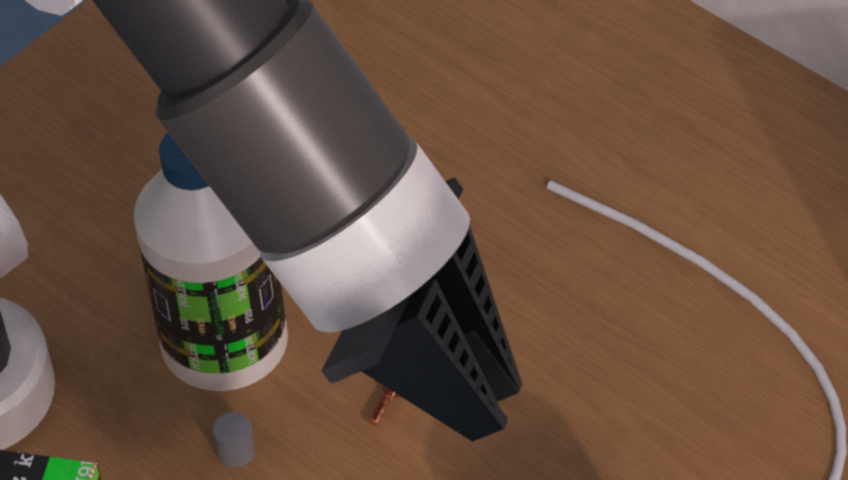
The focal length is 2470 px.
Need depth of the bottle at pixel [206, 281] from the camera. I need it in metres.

~1.17 m

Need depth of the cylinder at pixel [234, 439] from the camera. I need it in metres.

~1.20 m

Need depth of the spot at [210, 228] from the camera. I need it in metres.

~1.16 m

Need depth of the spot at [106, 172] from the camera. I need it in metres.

~1.34 m

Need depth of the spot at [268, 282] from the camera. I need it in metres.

~1.20 m

